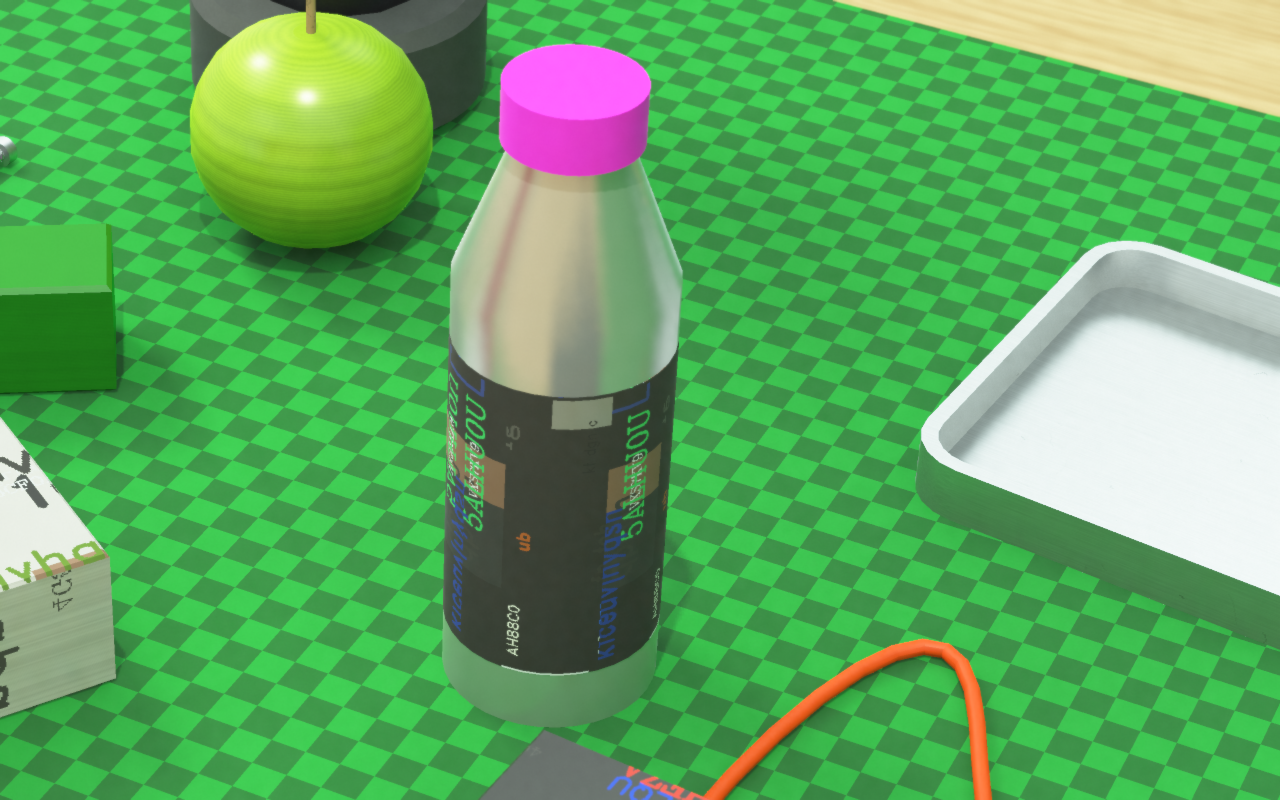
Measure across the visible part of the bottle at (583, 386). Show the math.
Physical size: about 4.8 cm
Endpoints: (448, 379), (675, 392)
Size in the image = sqrt((675 - 448)^2 + (392 - 379)^2) = 227 px
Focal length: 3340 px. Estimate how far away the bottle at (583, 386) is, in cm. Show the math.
Depth = focal length * physical size / size in the image = 3340 * 4.8 / 227 = 70.6 cm
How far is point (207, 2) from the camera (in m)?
0.925
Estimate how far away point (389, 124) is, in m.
0.857
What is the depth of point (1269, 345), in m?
0.867
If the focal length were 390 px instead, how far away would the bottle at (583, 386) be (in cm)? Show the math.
Depth = focal length * physical size / size in the image = 390 * 4.8 / 227 = 8.2 cm
